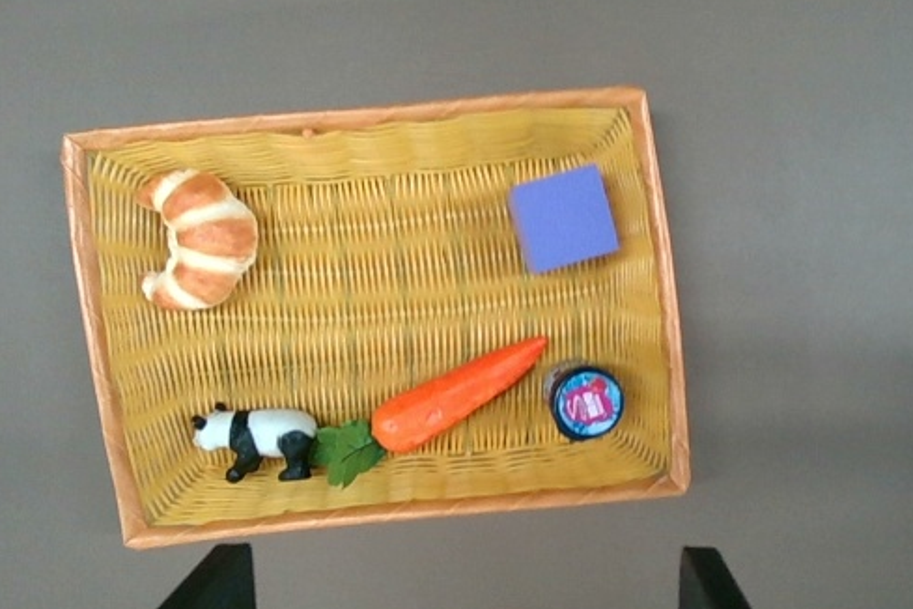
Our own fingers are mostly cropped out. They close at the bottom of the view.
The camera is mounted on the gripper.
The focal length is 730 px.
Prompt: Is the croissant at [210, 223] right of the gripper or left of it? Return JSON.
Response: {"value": "left"}

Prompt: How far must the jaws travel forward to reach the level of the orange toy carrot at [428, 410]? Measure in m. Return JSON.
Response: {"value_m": 0.357}

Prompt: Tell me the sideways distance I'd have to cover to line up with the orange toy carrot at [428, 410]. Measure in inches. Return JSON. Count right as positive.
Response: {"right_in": -2.0}

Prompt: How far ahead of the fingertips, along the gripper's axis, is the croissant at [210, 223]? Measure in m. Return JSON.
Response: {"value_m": 0.340}

